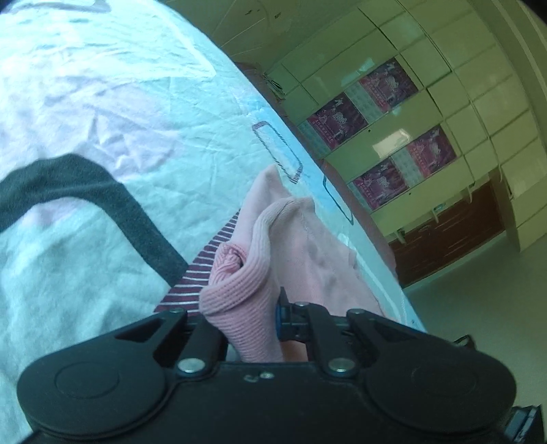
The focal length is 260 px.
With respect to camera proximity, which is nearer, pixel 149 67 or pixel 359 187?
pixel 149 67

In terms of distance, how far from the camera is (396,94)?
72.68 inches

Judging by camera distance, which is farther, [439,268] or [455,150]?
[439,268]

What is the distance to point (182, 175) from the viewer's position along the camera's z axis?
181mm

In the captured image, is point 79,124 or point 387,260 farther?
point 387,260

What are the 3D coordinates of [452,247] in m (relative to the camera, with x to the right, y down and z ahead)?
(2.502, 0.196, 2.812)

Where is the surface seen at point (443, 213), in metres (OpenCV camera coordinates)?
(2.191, -0.247, 2.644)

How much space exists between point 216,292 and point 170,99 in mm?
213

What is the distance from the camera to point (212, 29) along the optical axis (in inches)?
34.45

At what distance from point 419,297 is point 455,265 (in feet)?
2.325

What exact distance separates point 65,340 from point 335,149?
8.089ft

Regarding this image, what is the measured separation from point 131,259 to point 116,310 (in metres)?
0.030

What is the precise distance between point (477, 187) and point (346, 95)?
6.617ft

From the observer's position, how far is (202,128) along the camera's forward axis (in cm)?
23.8

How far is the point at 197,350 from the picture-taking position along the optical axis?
6.7 cm

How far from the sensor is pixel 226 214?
20.1cm

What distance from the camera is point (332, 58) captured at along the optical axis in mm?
1855

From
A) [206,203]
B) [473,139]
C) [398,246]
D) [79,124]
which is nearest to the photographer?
[79,124]

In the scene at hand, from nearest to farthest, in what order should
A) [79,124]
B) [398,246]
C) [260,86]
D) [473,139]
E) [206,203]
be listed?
[79,124] → [206,203] → [260,86] → [473,139] → [398,246]

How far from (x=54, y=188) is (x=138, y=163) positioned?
0.065m

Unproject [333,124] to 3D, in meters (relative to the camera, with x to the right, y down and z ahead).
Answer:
(0.606, -1.011, 2.169)

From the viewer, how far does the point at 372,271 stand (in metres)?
0.456

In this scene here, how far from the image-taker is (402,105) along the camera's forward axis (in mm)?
1883
